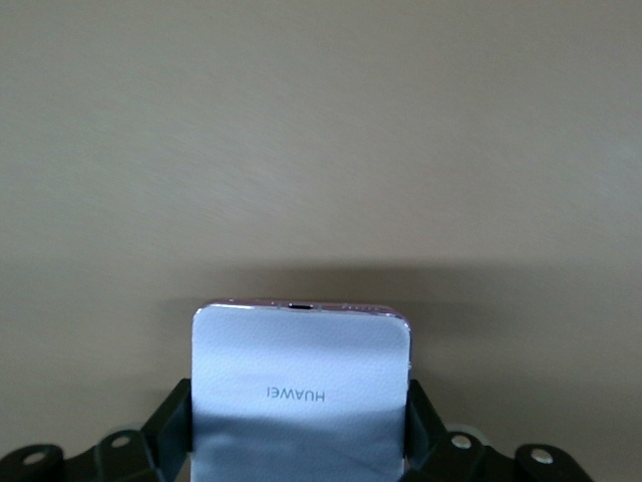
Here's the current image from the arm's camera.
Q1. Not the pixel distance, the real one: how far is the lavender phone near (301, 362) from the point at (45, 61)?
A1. 16.0 centimeters

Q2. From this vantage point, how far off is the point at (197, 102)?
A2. 16.1 centimeters

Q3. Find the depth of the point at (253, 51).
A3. 16.0 centimeters

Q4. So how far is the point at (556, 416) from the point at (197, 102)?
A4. 20.6 centimeters

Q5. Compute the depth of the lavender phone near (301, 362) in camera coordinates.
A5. 12.7 centimeters

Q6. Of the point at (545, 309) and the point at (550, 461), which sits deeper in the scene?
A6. the point at (545, 309)

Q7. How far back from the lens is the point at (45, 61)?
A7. 16.0 centimeters

